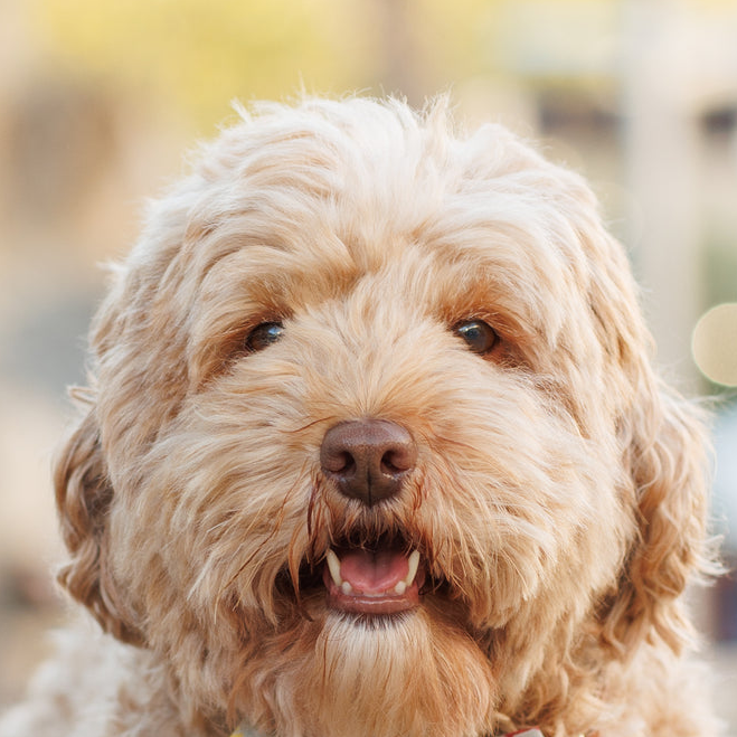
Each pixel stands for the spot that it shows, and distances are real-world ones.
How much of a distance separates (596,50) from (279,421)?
22905mm

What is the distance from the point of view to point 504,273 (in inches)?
75.0

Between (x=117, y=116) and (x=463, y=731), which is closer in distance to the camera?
(x=463, y=731)

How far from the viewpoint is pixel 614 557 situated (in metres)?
1.96

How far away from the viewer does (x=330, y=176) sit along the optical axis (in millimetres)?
1903

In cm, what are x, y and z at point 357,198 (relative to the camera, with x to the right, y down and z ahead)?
(-1, -14, 189)

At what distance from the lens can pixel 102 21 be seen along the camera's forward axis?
24.1 metres

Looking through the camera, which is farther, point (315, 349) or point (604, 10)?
point (604, 10)

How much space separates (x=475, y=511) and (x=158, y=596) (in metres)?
0.31

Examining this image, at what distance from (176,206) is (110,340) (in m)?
0.14

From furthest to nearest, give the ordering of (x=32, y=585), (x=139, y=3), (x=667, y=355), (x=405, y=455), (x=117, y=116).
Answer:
(x=139, y=3), (x=117, y=116), (x=32, y=585), (x=667, y=355), (x=405, y=455)

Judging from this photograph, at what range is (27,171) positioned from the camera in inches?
498

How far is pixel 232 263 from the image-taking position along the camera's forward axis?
74.8 inches

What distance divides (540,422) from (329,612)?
0.25 metres

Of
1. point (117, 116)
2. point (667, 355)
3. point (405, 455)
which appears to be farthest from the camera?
point (117, 116)

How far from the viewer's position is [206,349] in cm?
193

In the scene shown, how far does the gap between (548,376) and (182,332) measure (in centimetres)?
32

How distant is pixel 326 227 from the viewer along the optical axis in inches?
74.2

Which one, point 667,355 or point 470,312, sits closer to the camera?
point 470,312

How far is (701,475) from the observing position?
6.73 feet

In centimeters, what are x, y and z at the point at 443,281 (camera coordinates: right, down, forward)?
(6, -7, 190)

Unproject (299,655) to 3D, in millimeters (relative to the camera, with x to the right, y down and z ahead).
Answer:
(-57, 238, 1842)

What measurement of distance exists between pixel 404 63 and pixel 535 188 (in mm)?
10325
